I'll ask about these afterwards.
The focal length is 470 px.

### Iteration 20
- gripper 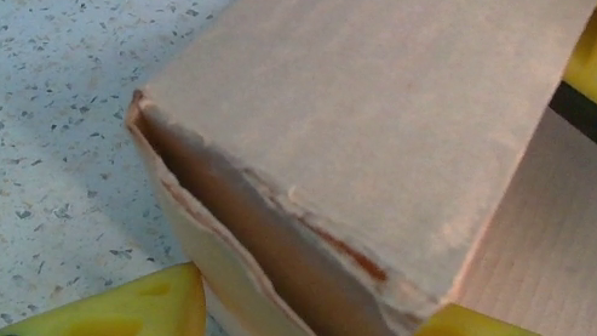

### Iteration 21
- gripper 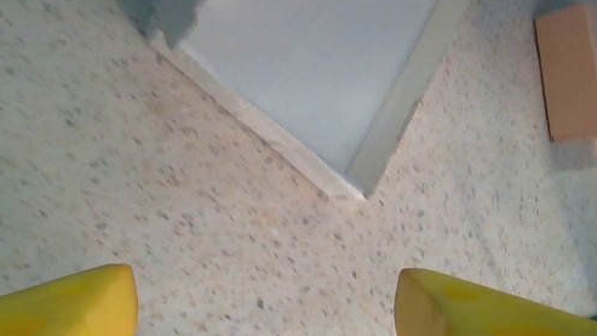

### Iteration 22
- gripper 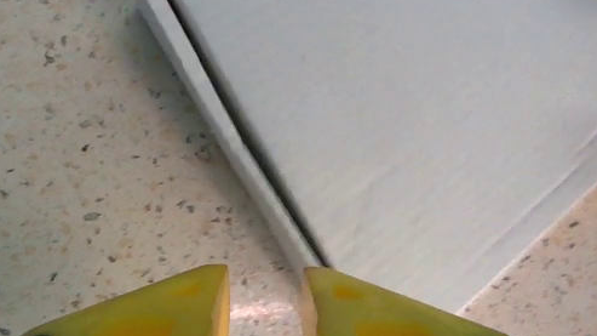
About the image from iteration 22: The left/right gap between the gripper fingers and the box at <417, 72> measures 4.4 cm to the right.
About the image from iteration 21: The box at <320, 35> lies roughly 20.9 cm from the fingertips.
